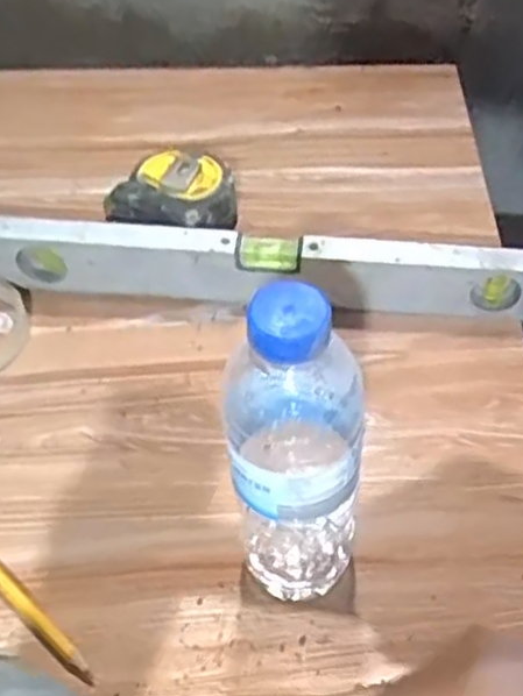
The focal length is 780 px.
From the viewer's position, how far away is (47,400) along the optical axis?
54.9cm

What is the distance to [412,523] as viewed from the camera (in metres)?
0.465

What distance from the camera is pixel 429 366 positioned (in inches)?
21.68

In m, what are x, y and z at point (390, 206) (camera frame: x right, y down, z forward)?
(0.111, -0.119, 0.670)

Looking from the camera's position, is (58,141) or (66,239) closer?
(66,239)

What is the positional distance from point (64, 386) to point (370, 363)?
215 millimetres

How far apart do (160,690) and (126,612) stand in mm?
52

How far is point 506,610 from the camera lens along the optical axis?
1.389 feet

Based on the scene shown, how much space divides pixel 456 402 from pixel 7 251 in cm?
33.8

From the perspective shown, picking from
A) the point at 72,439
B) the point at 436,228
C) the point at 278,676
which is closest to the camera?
the point at 278,676

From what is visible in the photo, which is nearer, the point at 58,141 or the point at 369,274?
the point at 369,274

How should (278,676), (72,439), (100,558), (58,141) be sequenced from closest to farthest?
1. (278,676)
2. (100,558)
3. (72,439)
4. (58,141)

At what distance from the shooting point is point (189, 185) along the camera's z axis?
24.75 inches

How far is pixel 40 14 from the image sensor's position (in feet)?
2.636

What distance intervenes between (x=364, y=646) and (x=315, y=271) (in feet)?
0.876

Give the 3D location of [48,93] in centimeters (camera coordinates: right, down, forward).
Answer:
(-20.2, -24.1, 80.7)

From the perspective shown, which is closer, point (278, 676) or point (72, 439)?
point (278, 676)

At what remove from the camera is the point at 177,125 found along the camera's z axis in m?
0.778

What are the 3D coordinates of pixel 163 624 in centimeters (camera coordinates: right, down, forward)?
(-5.6, 15.8, 43.6)

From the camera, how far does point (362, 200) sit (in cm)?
67.7

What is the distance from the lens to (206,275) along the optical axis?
1.894 feet

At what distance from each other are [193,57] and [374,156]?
23.5 cm

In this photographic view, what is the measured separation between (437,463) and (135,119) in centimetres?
47.6
